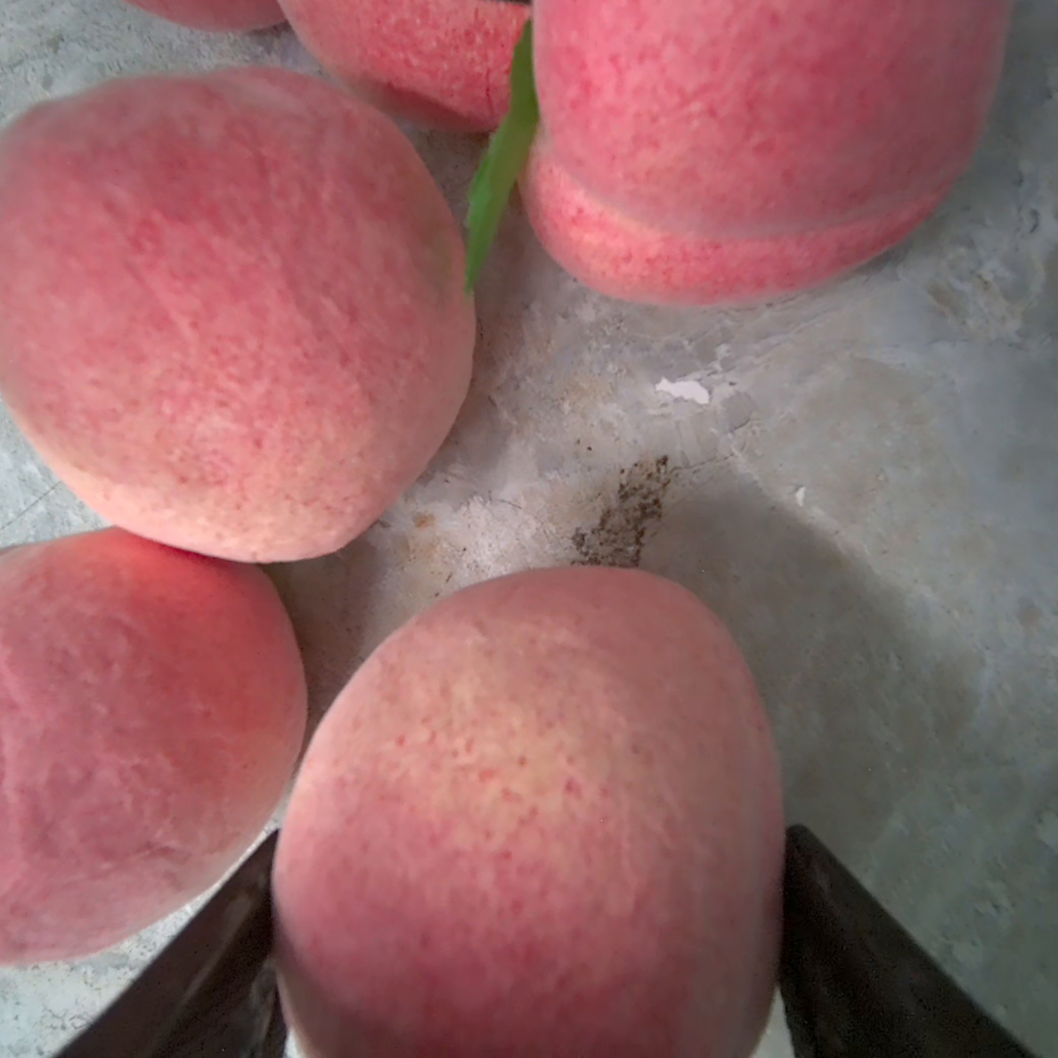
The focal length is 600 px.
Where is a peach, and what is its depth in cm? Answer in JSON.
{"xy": [533, 848], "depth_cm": 6.6}
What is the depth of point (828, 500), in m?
0.12
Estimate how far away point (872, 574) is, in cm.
11.6
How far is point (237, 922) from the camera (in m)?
0.08
